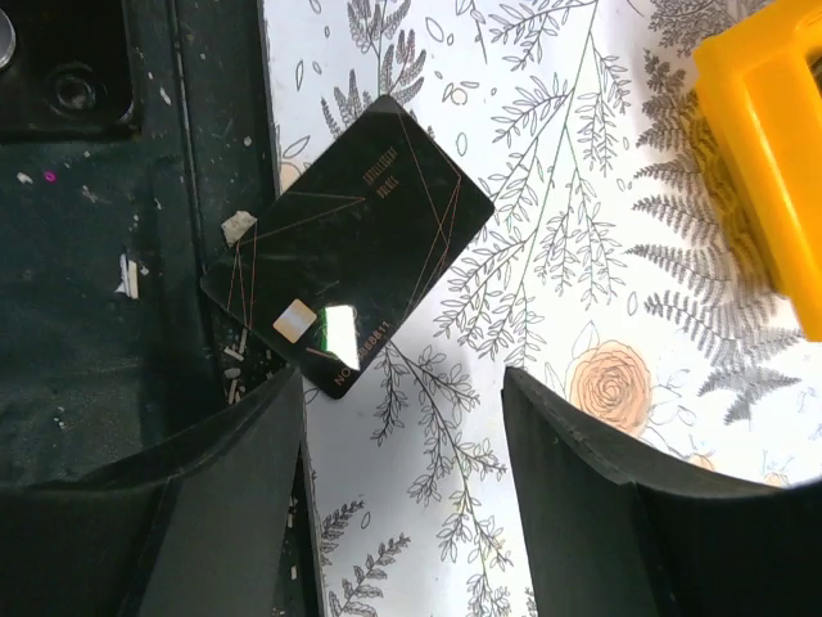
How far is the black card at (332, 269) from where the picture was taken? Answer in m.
Relative to the camera, the black card at (332, 269) sits at a depth of 0.155 metres.
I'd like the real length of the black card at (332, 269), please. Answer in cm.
End to end, the black card at (332, 269) spans about 8.4 centimetres.
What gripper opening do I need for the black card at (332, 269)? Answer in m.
To grasp the black card at (332, 269), the gripper must open about 0.053 metres.
